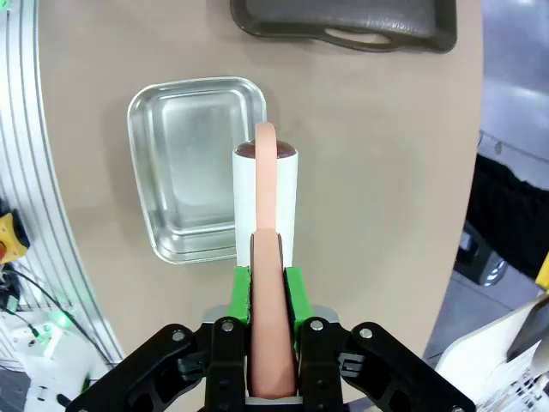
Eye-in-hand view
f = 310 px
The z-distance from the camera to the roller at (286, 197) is 19 centimeters.
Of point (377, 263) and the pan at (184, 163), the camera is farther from point (377, 263).
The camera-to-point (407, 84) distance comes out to 35 centimeters.
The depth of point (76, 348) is 52 centimeters.
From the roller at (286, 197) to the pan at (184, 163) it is 18 centimeters.
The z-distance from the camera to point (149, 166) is 31 centimeters.
